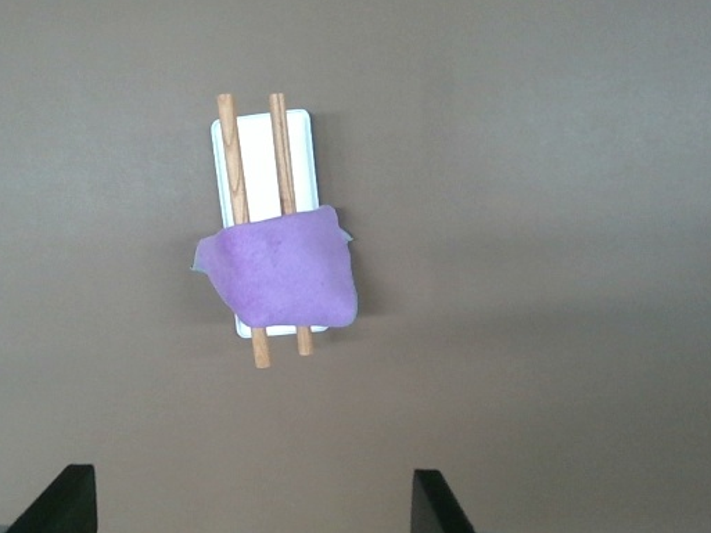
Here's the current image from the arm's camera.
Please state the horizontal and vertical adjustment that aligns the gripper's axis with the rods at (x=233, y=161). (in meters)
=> Left 0.038 meters and up 0.151 meters
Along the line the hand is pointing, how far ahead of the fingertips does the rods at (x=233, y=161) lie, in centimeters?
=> 30.6 centimeters
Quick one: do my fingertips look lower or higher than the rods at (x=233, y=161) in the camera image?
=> Lower
